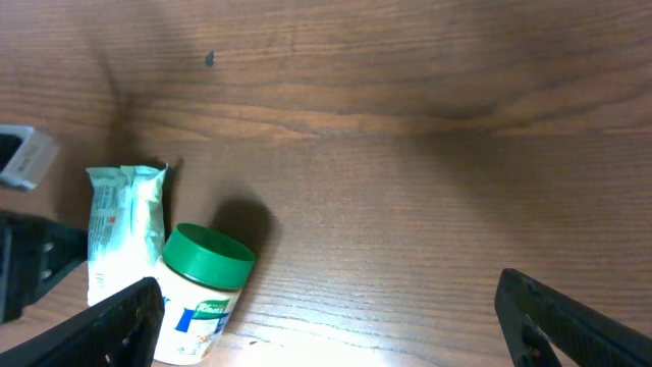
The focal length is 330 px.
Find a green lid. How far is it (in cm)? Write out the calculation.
Location: (211, 259)
Endpoints: (168, 240), (249, 274)
Size in pixels = √((249 − 168)² + (274 − 240)²) = 88 px
Actual size ≈ 6.3 cm
Distance from the camera = focal length × actual size ÷ size in pixels = 330 × 6.3 ÷ 88 = 23.6 cm
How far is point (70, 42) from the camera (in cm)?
37.0
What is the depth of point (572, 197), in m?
0.24
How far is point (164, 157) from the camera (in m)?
0.32
